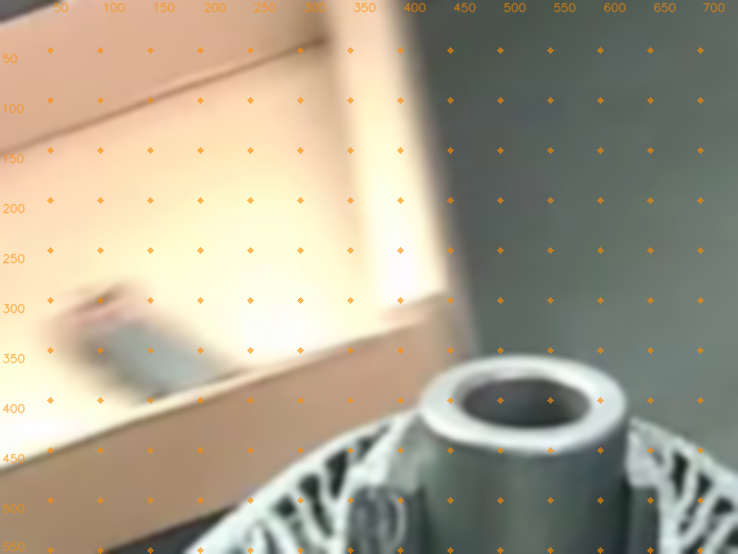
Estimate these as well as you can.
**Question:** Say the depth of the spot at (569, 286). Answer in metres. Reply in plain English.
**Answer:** It's 0.291 metres away.

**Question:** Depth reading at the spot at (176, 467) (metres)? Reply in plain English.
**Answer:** About 0.267 metres from the camera.

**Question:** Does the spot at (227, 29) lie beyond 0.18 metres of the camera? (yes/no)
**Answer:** Yes

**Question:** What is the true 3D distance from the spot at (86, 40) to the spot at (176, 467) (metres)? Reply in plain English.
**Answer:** Somewhere around 0.152 metres.

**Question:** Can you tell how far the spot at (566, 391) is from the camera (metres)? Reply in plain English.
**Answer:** Around 0.129 metres.

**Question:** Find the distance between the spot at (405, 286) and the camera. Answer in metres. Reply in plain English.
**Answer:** It's 0.255 metres away.

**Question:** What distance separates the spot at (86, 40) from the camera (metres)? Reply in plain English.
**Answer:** It's 0.372 metres away.

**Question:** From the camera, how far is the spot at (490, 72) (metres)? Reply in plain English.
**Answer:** Estimated at 0.353 metres.

